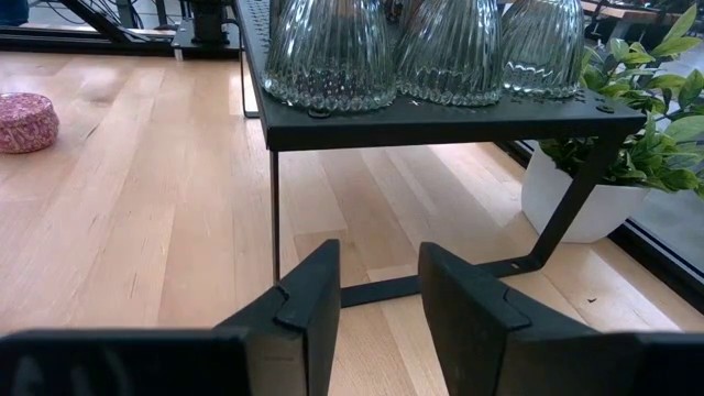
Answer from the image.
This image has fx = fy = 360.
[request] What depth would a depth sensor at the camera report for the surface at (701,265), in millimetres?
[reply] Approximately 288 mm
[request] Can you measure the surface at (463,318) to the white pot at pixel (546,191), in millimetres?
[reply] Approximately 274 mm
[request] What is the Euclidean distance between the surface at (381,256) and the surface at (518,215), in millimetres?
[reply] Approximately 158 mm
[request] Of the surface at (134,249) and the white pot at pixel (546,191), which sits deeper in the scene?
[reply] The white pot at pixel (546,191)
